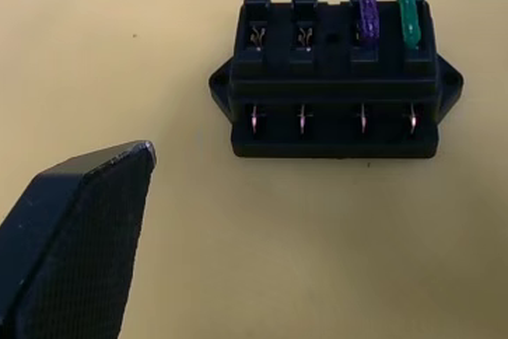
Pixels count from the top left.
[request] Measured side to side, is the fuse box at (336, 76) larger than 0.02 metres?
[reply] yes
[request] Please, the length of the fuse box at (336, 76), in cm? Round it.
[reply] It measures roughly 8 centimetres.
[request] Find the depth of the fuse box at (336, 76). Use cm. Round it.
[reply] Depth: 15 centimetres.
